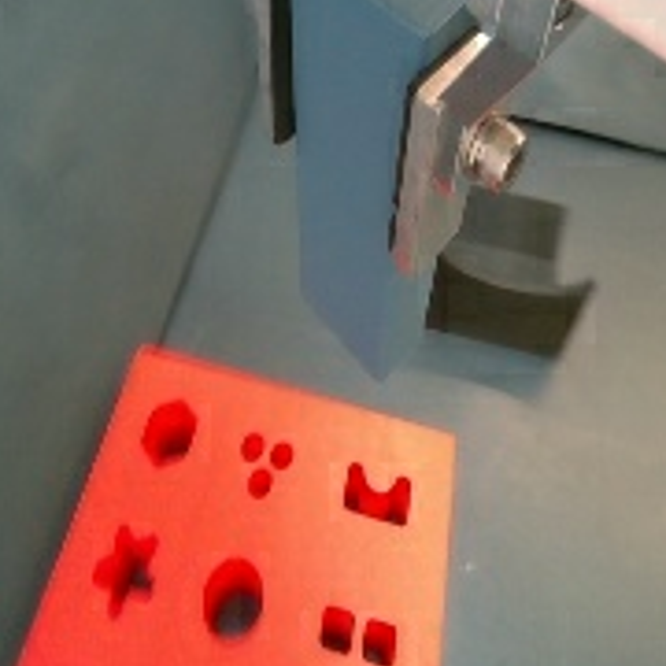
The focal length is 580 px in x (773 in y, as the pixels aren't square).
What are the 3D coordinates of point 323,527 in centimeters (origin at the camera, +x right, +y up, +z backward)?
(-0.6, -9.1, -36.9)

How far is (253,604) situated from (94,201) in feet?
0.841

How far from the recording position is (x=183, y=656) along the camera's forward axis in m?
0.331

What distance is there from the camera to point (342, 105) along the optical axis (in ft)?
0.422

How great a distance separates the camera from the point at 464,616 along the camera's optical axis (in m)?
0.400

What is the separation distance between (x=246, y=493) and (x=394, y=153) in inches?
11.06

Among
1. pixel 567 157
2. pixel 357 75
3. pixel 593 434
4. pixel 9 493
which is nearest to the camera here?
pixel 357 75

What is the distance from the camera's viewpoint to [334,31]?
0.389 feet

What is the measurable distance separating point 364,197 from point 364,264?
2.0cm

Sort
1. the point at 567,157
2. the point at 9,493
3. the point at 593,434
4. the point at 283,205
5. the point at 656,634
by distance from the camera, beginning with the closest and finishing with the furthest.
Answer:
1. the point at 9,493
2. the point at 656,634
3. the point at 593,434
4. the point at 283,205
5. the point at 567,157

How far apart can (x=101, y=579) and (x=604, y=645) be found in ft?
1.072

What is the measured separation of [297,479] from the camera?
38.2 centimetres

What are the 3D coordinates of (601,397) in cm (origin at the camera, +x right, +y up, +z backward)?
(21.9, -3.9, -48.0)

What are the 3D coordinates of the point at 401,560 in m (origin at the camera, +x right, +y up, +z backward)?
(0.042, -0.104, -0.362)

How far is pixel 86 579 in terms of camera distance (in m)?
0.346

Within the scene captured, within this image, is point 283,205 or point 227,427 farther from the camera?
point 283,205

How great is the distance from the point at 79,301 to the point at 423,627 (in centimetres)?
29.0

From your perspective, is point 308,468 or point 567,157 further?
point 567,157

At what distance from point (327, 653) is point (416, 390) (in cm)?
18.5

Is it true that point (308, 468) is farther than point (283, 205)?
No

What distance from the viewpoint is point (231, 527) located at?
365 mm

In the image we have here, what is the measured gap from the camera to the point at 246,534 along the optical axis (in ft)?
1.194

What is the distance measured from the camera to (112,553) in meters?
0.354
